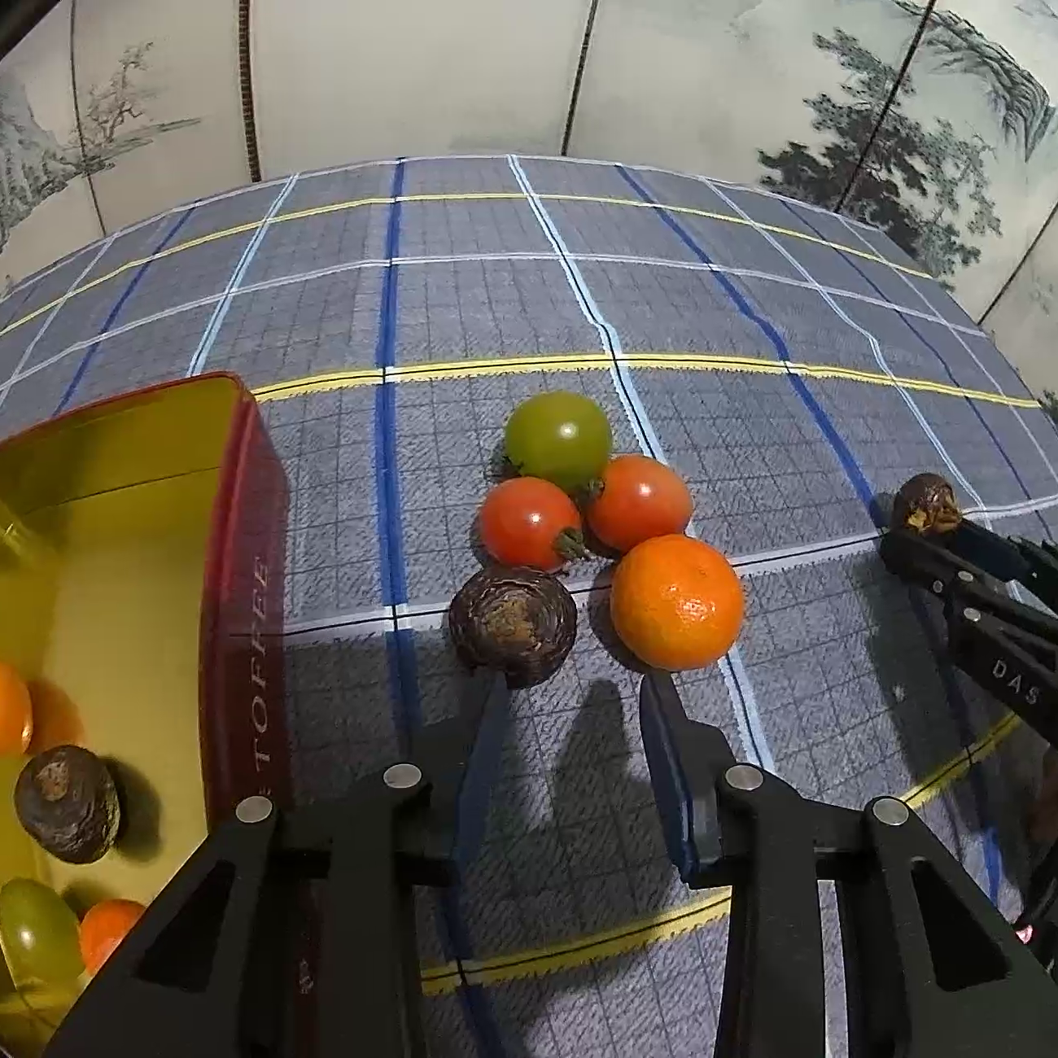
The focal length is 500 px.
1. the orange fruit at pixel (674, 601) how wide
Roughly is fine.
~4 centimeters
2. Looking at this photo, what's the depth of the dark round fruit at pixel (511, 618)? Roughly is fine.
~13 centimeters
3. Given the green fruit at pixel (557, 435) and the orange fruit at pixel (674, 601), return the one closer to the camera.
The orange fruit
